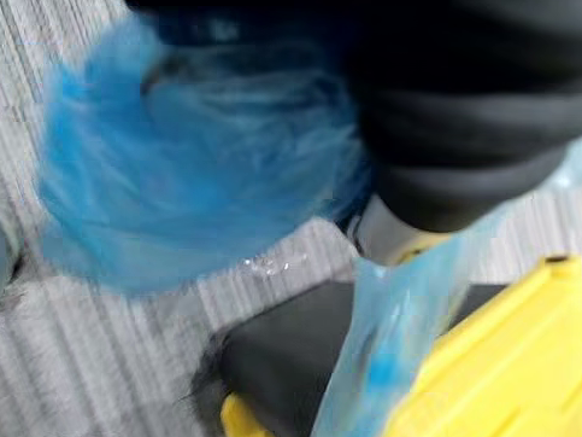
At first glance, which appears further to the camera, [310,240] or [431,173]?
[310,240]

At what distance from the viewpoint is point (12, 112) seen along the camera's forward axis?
0.51 m

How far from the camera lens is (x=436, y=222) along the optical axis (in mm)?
74

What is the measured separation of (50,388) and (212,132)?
22.48 inches

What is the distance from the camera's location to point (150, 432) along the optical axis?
0.55m

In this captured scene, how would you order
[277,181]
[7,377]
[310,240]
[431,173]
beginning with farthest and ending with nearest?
[310,240], [7,377], [277,181], [431,173]

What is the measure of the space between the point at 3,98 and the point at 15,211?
0.502 feet

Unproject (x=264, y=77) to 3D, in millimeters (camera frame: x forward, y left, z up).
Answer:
(77, 5, 29)

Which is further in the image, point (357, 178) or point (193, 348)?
point (193, 348)

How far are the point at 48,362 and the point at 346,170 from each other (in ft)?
1.89

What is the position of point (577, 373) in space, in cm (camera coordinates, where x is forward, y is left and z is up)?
(31.0, -25.4, -13.7)

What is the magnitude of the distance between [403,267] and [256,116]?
0.215 ft

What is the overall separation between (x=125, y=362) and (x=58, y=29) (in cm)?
48.5

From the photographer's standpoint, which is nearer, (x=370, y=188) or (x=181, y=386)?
(x=370, y=188)

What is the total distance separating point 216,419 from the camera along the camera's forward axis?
58.5 cm

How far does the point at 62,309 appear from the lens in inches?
20.13

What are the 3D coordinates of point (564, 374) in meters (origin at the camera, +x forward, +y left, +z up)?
(0.297, -0.231, -0.132)

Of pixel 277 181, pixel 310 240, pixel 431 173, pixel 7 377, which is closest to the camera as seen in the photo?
pixel 431 173

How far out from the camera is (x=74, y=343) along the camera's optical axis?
0.51 meters

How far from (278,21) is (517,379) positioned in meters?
0.30

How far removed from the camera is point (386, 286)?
0.400ft

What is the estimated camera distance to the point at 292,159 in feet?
0.28

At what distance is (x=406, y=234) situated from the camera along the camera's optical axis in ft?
0.27
